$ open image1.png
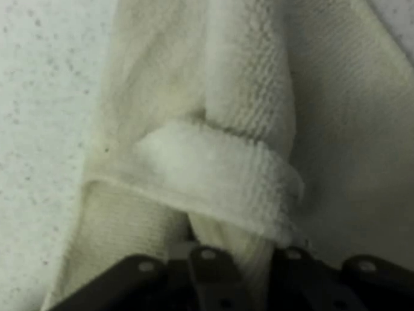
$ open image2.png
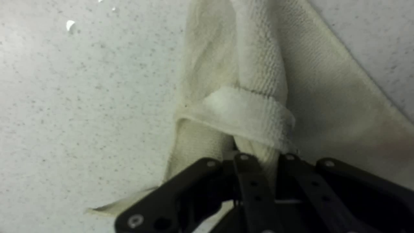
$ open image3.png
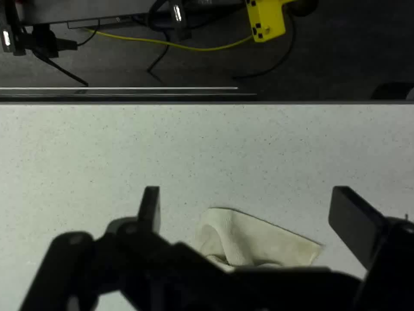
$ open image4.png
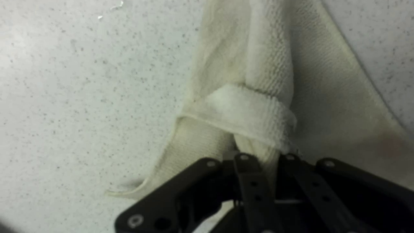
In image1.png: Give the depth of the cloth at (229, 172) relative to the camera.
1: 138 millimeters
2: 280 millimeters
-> 1
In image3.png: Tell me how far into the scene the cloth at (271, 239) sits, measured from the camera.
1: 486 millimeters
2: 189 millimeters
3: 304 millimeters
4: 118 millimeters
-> 1
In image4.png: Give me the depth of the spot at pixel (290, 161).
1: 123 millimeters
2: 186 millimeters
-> 1
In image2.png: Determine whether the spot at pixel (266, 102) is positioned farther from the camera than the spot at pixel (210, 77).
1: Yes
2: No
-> 2
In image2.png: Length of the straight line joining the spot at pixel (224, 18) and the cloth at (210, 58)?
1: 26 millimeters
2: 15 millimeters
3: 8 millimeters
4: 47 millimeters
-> 1
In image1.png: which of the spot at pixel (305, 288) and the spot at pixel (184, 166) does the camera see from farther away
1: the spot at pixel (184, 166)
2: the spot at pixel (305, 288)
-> 1
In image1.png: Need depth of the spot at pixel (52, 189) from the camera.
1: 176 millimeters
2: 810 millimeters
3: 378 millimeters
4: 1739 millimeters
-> 1
